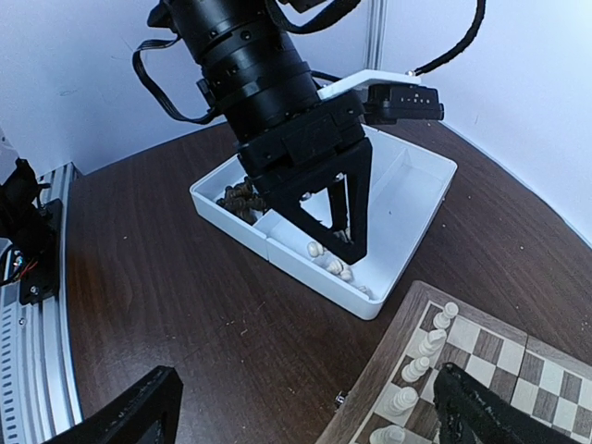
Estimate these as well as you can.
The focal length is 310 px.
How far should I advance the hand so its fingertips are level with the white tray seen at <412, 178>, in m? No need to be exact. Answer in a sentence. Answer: For the fingertips to be even with the white tray seen at <412, 178>, the arm must advance 0.38 meters.
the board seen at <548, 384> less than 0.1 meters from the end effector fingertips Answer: No
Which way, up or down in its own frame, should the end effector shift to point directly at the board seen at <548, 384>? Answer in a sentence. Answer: In gripper coordinates, the vertical direction toward the board seen at <548, 384> is down.
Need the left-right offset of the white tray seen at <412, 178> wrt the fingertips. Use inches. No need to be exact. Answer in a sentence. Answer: The lateral move that lines the hand up with the white tray seen at <412, 178> is 6 inches to the right.
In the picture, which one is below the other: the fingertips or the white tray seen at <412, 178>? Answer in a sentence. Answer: The fingertips appear below the white tray seen at <412, 178> in the picture.
